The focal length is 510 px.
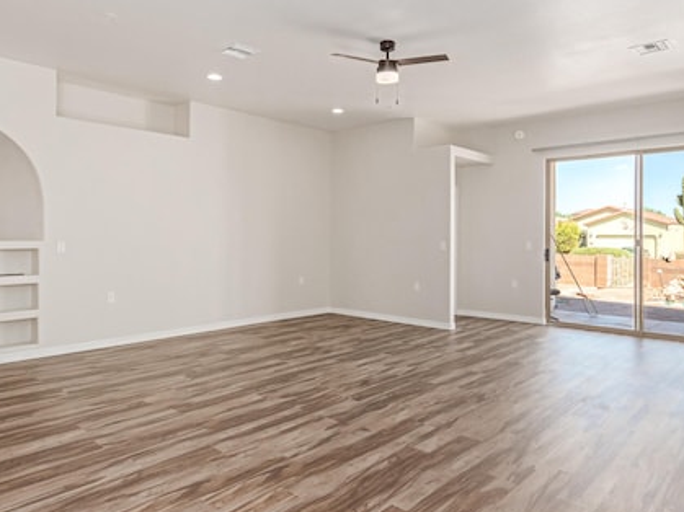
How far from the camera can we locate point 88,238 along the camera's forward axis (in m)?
5.80

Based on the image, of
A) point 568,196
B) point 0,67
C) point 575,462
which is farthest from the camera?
point 568,196

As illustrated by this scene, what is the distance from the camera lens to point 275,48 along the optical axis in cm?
466

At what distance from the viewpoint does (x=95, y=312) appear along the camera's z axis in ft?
19.3

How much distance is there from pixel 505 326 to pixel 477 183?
2309 mm

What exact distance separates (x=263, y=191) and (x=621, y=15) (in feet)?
16.8

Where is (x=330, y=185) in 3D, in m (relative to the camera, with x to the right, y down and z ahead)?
(-0.20, -1.22, 8.68)

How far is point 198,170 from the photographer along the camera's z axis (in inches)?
269

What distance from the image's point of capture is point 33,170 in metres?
5.38

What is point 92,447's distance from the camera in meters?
3.18

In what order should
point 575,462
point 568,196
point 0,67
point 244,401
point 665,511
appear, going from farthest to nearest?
1. point 568,196
2. point 0,67
3. point 244,401
4. point 575,462
5. point 665,511

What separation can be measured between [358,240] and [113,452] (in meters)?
5.65

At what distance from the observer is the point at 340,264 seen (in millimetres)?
8596

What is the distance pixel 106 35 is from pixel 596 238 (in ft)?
21.5

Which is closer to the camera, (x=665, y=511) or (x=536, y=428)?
(x=665, y=511)

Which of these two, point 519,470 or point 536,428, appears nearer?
point 519,470

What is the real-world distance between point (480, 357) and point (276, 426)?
9.06 ft

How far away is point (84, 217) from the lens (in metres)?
5.74

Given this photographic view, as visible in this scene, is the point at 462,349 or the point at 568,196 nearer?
the point at 462,349

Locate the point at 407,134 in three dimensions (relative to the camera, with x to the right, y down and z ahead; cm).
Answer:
(98, -183, 760)

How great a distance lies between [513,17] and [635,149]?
379 cm

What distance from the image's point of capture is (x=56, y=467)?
115 inches

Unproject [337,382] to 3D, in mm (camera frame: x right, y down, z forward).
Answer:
(-45, 1110, 4585)
